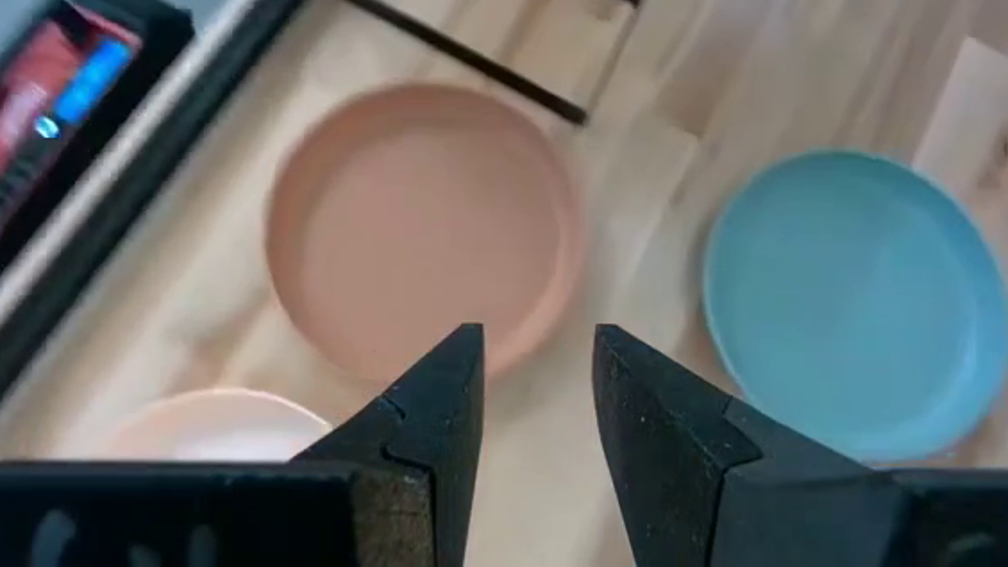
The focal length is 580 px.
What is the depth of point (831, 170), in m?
0.370
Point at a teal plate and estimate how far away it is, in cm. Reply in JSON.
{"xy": [856, 301], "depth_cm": 36.1}
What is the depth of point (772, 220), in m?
0.367
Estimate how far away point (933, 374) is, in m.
0.350
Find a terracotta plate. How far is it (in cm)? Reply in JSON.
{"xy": [424, 211], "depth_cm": 36.0}
